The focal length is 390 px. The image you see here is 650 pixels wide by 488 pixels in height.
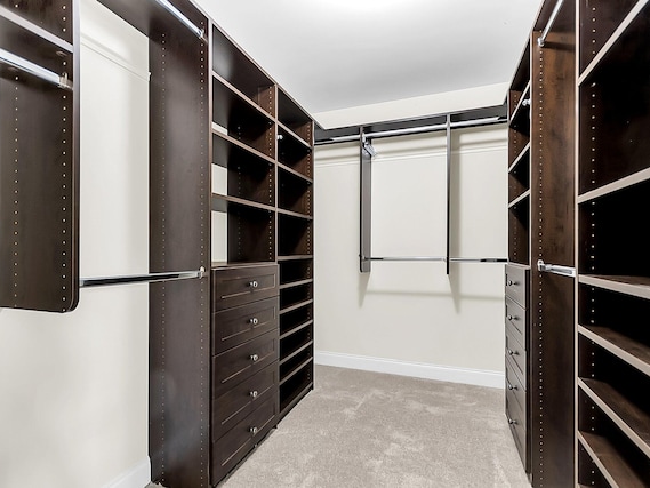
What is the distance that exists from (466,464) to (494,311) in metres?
1.53

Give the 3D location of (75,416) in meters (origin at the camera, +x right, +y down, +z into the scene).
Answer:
(-1.02, 0.71, 1.55)

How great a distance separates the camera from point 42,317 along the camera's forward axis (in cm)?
141

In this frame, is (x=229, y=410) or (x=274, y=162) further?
(x=274, y=162)

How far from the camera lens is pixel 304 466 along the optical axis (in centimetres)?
203

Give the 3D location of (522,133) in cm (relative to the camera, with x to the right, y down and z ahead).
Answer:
(126, -71, 253)

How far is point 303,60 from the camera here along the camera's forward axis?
2.84 meters

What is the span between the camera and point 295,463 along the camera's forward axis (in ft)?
6.77

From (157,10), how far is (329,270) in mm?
2685

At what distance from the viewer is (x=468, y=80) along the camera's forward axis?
10.6 feet

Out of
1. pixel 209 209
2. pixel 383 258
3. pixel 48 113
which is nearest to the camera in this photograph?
pixel 48 113

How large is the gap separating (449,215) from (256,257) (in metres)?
1.63

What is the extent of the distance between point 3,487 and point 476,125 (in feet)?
11.7

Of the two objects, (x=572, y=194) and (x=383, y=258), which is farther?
(x=383, y=258)

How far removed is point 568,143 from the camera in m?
1.77

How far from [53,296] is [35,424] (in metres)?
0.61

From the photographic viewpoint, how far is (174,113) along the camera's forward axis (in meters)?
1.82

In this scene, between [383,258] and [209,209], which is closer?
[209,209]

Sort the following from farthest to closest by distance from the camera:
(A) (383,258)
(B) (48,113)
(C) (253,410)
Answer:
1. (A) (383,258)
2. (C) (253,410)
3. (B) (48,113)

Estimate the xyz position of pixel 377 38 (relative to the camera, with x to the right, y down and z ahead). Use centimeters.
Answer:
(34, -135, 256)

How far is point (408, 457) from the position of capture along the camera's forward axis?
214cm

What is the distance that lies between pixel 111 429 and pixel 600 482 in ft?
6.31

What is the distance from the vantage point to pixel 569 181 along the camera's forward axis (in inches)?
69.8
